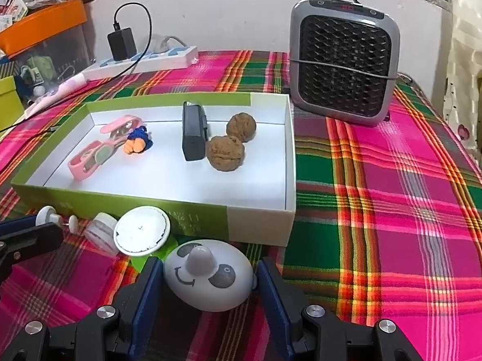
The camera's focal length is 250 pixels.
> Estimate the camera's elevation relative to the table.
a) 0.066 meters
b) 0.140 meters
b) 0.140 meters
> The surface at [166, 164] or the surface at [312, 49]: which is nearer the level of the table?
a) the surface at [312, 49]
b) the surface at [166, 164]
b) the surface at [166, 164]
